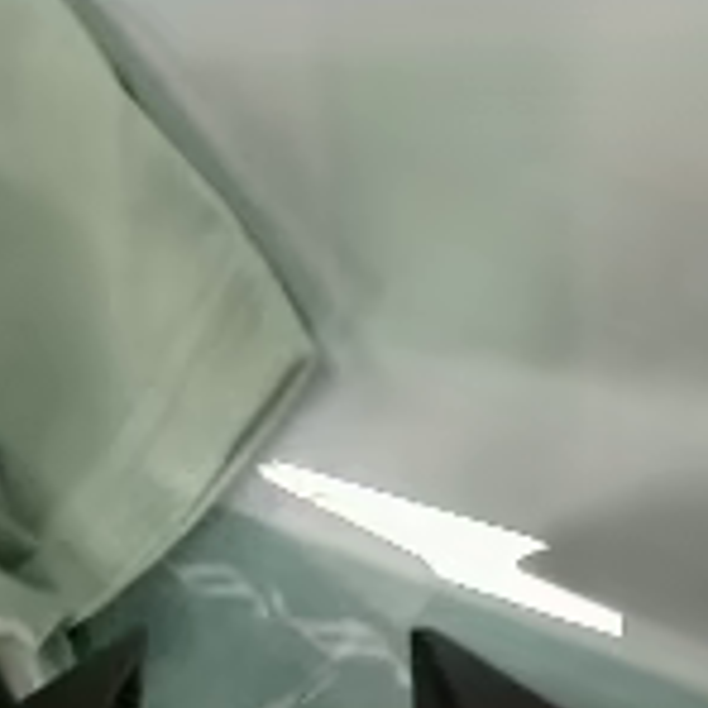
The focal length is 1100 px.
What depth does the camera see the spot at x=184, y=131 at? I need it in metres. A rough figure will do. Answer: 0.22
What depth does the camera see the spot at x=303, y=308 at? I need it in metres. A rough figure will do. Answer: 0.21
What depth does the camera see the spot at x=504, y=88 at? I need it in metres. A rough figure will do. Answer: 0.17
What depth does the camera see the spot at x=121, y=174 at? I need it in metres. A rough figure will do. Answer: 0.22
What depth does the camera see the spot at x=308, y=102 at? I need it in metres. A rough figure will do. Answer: 0.19
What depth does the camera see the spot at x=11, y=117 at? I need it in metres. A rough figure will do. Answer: 0.24
